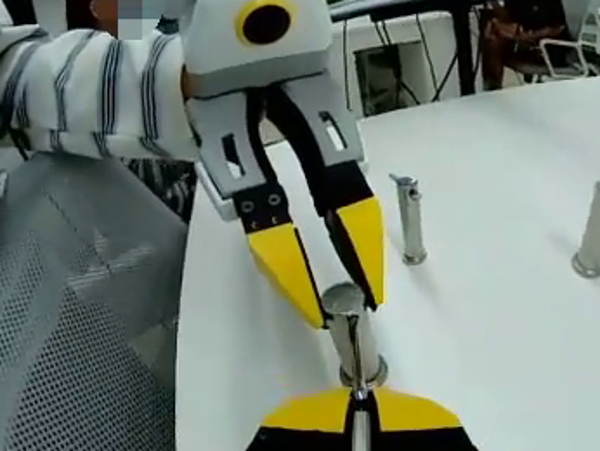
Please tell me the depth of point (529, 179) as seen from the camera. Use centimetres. 29.6cm
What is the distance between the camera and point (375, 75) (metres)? 2.429m
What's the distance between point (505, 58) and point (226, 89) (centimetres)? 225.6cm
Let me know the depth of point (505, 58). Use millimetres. 1799mm
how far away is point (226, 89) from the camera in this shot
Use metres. 0.179m
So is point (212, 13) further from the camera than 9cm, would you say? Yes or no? yes
